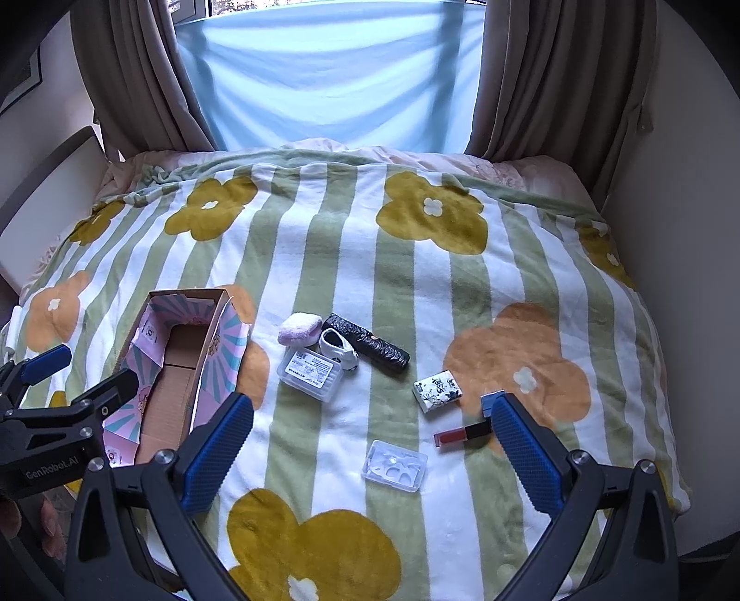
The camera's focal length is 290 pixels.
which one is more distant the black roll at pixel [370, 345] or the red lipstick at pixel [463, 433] black roll
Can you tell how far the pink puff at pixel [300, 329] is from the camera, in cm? 40.2
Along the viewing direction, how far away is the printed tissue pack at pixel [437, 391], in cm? 39.1
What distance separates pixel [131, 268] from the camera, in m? 0.497
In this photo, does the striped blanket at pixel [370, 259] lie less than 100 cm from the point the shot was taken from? Yes.
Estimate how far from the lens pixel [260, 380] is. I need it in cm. 41.0
